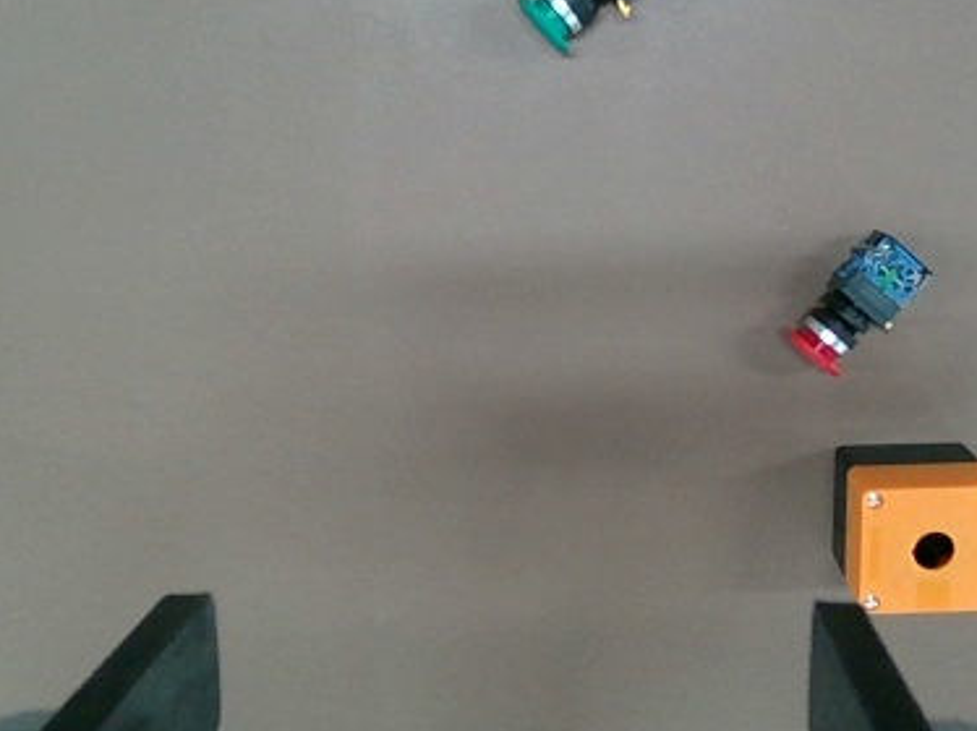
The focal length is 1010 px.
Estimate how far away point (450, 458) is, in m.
0.586
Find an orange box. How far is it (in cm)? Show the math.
Pixel: (923, 513)
Opposite edges: (922, 445), (922, 612)
Span in pixels = 612 - 445 = 167 px
Physical span ~ 8.9 cm
Depth = focal length * physical span / span in pixels = 1010 * 8.9 / 167 = 53.8 cm
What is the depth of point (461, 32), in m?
0.541
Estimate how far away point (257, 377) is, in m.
0.579
